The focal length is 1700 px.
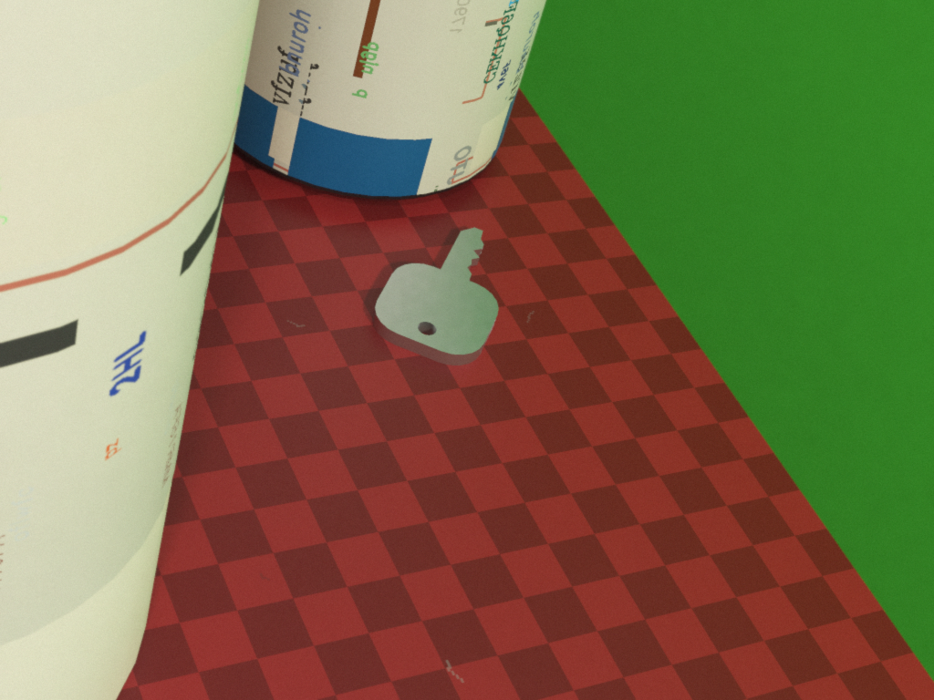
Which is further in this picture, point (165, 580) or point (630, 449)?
point (630, 449)

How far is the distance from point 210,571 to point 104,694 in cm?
3.7

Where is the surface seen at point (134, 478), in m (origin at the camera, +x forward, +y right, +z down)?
(0.230, -0.045, 0.017)

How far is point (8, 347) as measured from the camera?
19.0cm

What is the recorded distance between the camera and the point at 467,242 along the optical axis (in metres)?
0.377

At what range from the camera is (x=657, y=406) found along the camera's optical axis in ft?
1.172

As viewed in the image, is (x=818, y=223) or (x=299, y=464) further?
(x=818, y=223)

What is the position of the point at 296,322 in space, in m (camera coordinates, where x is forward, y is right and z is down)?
(0.350, -0.035, -0.006)

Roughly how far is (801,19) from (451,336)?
0.254 m

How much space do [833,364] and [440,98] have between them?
245 mm

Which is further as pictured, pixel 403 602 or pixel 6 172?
pixel 403 602

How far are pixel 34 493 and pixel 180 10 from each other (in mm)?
69

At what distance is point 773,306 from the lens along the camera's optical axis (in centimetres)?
58.9

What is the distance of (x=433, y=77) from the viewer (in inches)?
14.06

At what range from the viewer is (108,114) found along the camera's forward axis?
0.176 meters

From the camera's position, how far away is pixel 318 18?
0.347 metres

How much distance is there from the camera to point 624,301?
1.245 ft
